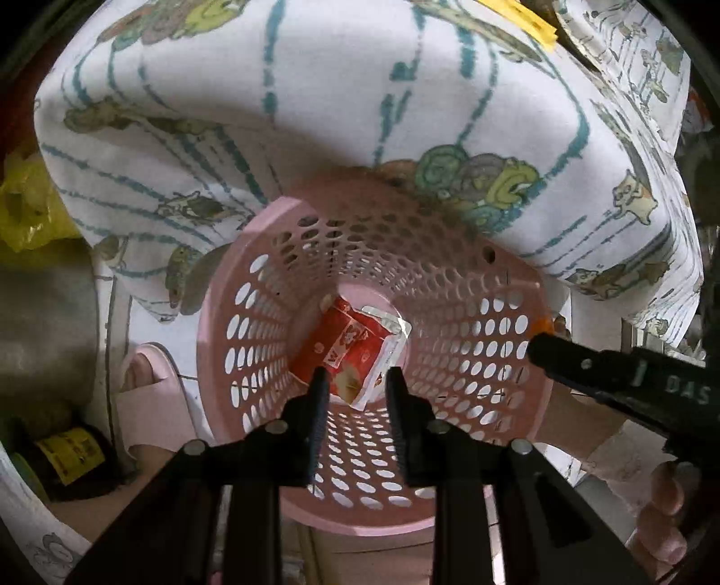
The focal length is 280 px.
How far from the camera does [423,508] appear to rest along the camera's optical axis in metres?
0.153

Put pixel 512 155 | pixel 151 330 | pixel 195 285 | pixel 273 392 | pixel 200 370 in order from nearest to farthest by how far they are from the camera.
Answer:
pixel 512 155
pixel 200 370
pixel 273 392
pixel 195 285
pixel 151 330

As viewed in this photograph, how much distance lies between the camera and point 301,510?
0.127 metres

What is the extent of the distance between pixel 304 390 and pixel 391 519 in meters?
0.199

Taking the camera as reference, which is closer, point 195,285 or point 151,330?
point 195,285

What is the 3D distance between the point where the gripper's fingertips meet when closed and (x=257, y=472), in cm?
7.7

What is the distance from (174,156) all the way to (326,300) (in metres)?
0.247

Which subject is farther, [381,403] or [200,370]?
[381,403]

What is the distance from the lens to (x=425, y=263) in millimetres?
259

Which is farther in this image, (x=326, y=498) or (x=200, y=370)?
(x=326, y=498)

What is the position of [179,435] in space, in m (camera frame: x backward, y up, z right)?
(-0.264, -0.167, -0.224)

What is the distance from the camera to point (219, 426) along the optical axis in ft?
0.411

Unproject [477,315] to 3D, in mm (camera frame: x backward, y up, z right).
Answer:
(-253, -12, 117)

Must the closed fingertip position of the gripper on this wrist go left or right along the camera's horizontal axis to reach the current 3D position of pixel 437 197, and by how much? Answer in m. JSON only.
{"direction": "right", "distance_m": 0.029}

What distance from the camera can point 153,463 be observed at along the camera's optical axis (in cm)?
21.7

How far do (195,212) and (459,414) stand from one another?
0.932 feet

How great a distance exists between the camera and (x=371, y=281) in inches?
13.33

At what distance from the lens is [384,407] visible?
0.342 meters

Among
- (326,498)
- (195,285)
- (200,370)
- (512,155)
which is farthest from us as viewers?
(195,285)

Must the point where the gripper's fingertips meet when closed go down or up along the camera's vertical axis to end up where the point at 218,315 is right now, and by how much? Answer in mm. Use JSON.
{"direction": "up", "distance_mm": 28}

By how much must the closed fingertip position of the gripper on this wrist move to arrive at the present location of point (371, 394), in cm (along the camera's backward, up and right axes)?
(-21.8, -8.5, 1.8)

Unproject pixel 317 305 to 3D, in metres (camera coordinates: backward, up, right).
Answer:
(-0.332, -0.003, -0.049)

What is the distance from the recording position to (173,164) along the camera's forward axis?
108 mm

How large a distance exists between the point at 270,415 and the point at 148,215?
175 mm

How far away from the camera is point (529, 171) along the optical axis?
0.224 feet

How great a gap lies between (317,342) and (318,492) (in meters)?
0.187

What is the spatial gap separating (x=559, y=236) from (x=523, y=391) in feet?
0.475
